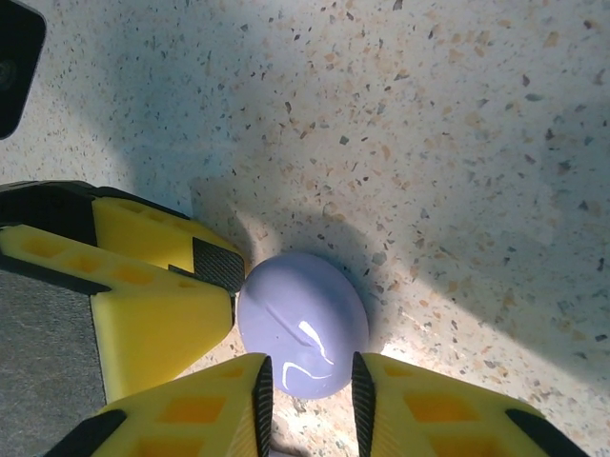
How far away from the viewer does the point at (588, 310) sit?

About 8.7 centimeters.

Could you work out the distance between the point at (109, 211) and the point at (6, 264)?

Just about 5.5 centimeters.

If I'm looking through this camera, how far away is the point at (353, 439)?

The depth is 13.4 centimeters.

